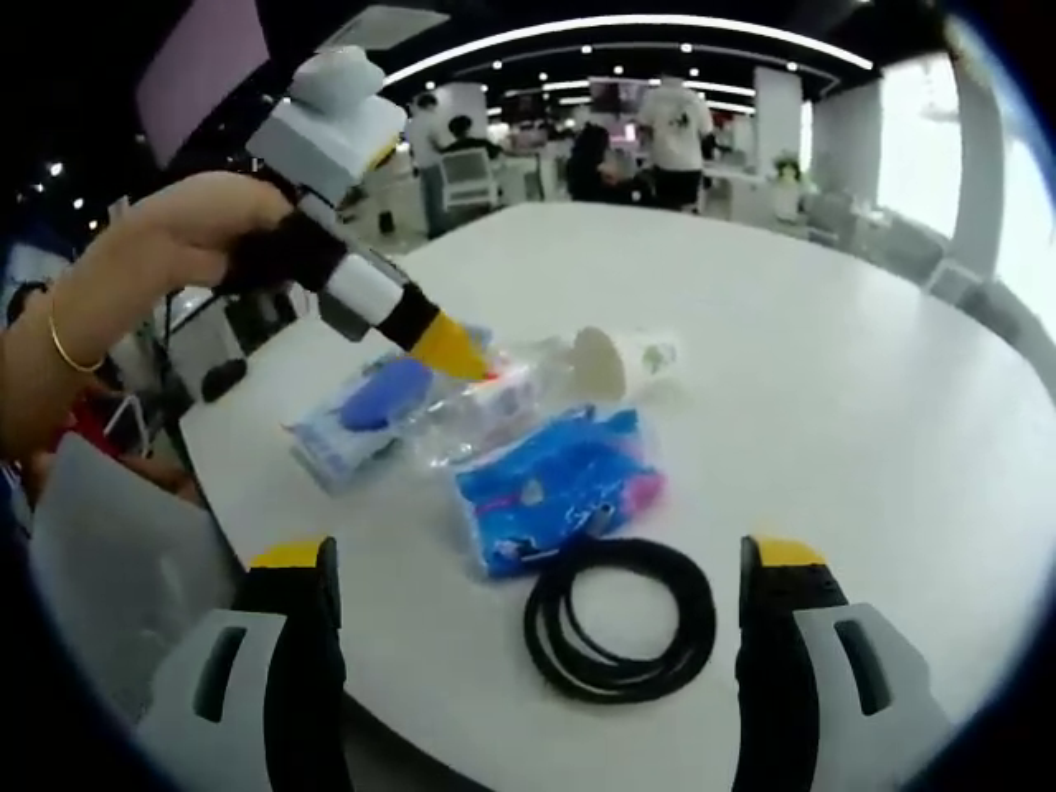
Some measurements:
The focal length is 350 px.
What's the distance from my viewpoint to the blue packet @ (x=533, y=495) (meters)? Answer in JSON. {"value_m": 0.213}
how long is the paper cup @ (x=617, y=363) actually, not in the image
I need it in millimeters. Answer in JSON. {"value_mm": 87}
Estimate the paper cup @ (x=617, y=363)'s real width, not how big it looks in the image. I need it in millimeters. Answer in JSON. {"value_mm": 51}
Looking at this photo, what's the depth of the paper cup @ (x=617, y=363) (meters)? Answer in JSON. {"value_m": 0.252}
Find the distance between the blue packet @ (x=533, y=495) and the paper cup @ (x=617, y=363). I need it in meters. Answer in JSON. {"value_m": 0.112}
